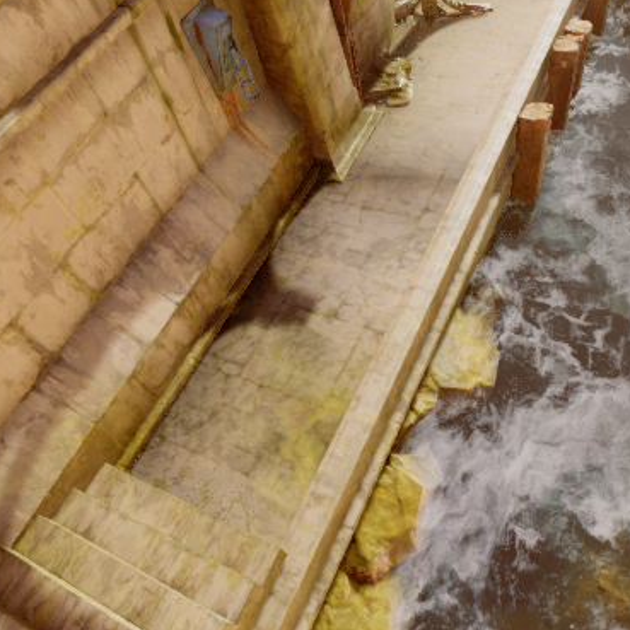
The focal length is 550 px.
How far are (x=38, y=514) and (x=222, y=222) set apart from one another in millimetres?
3731

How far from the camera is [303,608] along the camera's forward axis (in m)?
5.35

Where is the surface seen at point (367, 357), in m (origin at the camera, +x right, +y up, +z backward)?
(0.61, -0.52, -6.19)

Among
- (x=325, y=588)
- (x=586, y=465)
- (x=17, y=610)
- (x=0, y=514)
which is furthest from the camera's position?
(x=586, y=465)

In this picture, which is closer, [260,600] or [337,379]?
[260,600]

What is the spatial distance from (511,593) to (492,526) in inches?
35.6

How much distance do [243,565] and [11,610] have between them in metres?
1.94

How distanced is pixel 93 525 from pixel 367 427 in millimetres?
2872

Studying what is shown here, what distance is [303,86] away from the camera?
7.24 metres

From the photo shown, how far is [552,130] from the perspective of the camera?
984 cm

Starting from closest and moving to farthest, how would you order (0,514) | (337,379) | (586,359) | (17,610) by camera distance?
(17,610) < (0,514) < (337,379) < (586,359)

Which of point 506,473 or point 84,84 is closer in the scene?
point 84,84

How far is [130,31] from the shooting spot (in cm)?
543

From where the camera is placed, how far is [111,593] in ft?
15.1

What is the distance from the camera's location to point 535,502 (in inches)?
279

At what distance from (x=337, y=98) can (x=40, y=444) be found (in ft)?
18.9

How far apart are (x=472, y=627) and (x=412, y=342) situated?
3446mm

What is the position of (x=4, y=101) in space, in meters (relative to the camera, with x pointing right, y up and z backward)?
(-2.43, 1.64, -4.55)

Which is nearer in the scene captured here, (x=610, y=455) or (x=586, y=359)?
(x=610, y=455)

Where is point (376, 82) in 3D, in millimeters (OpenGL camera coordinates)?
(993, 3611, -8942)

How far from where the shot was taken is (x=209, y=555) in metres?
4.97

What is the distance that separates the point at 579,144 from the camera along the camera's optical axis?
423 inches

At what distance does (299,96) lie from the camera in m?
7.36
